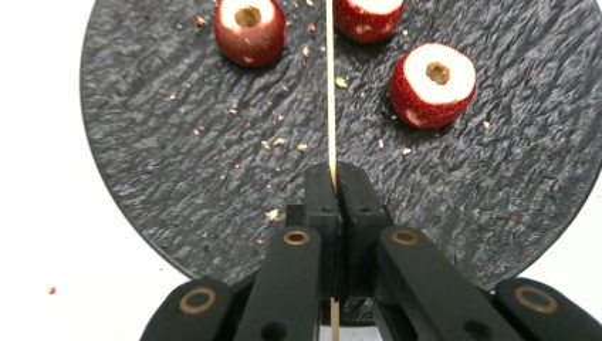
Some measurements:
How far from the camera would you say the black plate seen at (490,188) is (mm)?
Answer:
115 mm
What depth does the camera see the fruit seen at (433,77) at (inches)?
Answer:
4.6 in
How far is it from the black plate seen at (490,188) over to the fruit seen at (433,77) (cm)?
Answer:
4.7 cm
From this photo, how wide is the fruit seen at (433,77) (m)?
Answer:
0.030 m
